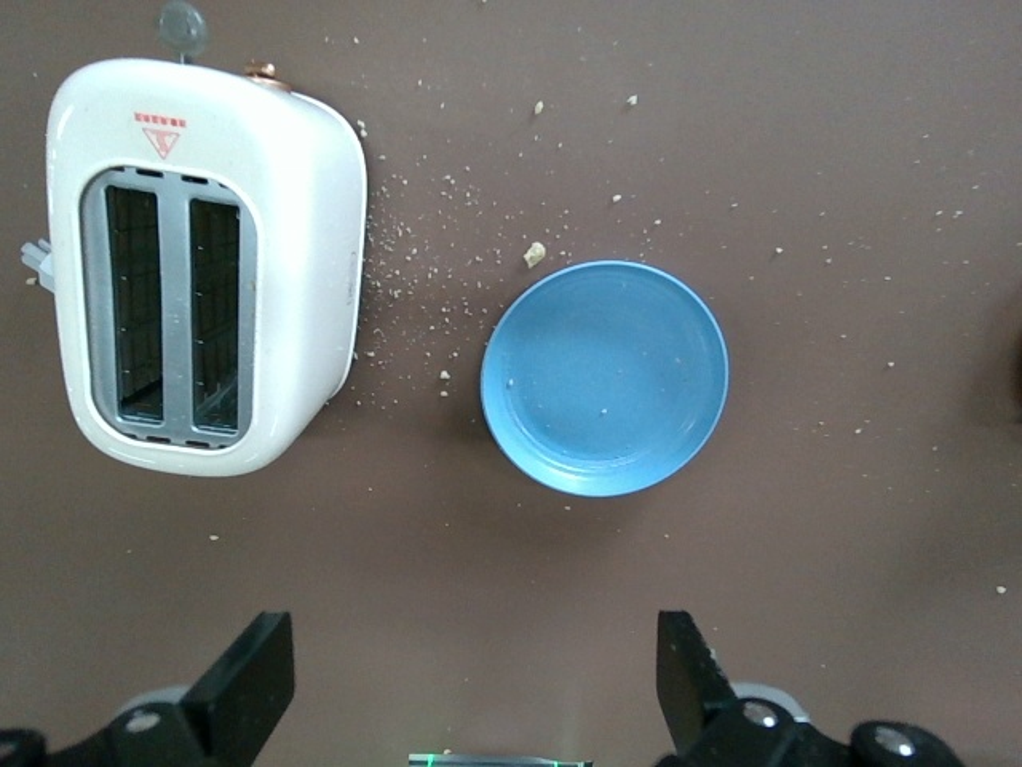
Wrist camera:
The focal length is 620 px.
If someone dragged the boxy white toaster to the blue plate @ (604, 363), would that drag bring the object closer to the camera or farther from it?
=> farther
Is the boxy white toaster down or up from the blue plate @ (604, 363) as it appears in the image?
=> up
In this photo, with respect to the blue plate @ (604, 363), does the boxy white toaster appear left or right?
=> left
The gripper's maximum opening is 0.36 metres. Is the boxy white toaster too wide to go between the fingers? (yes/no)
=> No.
